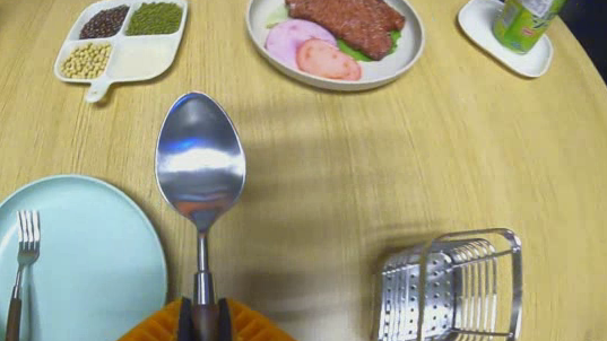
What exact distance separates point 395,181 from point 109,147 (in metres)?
0.292

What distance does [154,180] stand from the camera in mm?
335

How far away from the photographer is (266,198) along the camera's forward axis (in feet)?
1.096

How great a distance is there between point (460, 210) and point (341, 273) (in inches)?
5.32

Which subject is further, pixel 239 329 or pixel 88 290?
pixel 88 290

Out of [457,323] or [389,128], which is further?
[389,128]

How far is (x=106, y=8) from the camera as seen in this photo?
17.20 inches

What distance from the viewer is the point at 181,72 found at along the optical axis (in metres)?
0.394

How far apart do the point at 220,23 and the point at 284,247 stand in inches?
12.93

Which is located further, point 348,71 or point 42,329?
point 348,71

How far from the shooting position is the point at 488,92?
40.3cm

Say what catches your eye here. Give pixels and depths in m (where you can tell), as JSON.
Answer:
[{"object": "dark handle", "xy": [206, 338]}, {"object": "wooden-handled fork", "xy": [17, 291], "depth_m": 0.245}, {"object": "pale blue plate", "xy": [88, 262], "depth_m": 0.286}, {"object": "square wire cutlery holder", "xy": [452, 298]}]

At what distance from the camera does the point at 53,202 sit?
0.989 ft

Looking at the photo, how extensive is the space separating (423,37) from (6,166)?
51.6 cm

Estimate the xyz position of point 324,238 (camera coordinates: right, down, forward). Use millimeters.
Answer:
(21, 68, 321)

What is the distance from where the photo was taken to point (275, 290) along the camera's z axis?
0.299 m

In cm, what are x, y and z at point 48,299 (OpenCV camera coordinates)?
(-22.8, 14.6, 26.6)

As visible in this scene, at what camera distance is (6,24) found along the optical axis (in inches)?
17.08
